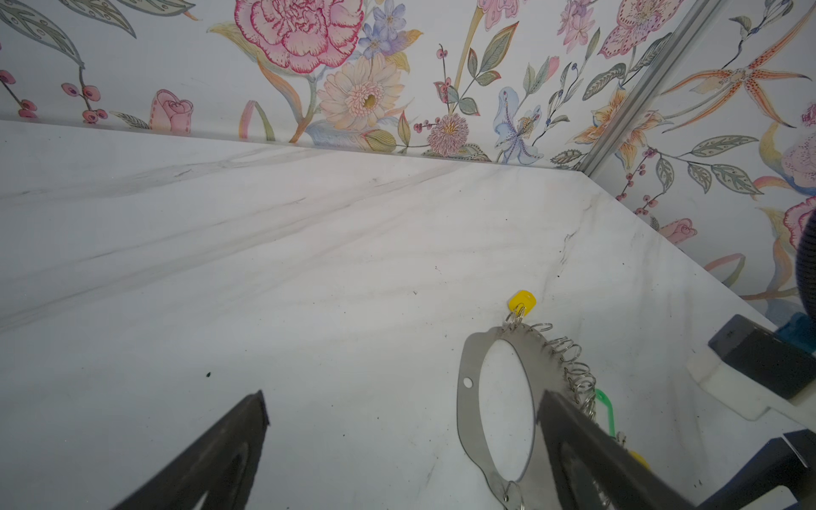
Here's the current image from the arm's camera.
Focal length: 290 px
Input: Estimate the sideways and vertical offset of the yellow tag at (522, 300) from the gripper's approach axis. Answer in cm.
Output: right 14.7 cm, down 11.8 cm
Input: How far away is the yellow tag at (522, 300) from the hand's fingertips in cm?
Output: 28.7 cm
